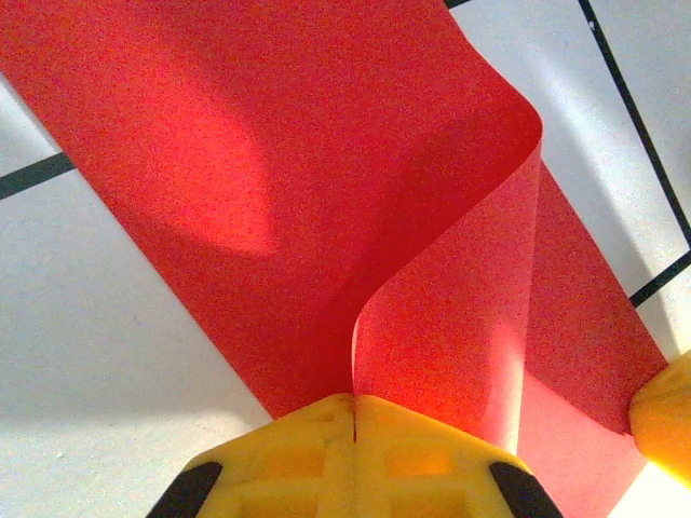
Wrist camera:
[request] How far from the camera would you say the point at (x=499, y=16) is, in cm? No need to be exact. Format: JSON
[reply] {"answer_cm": 12}
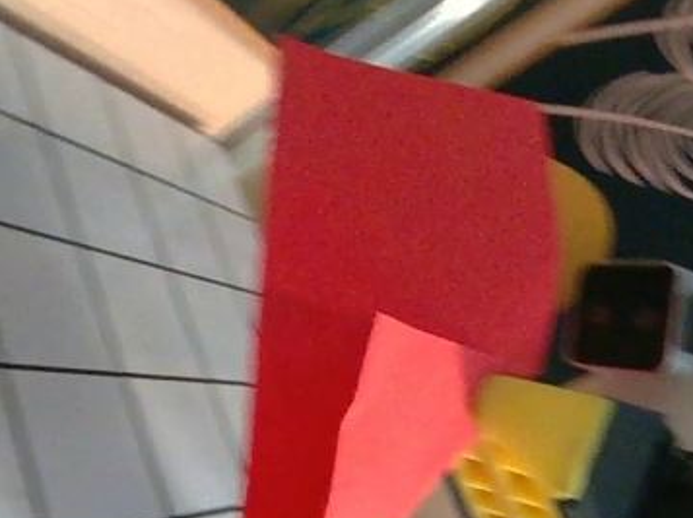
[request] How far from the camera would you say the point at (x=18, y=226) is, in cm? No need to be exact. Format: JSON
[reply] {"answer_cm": 48}
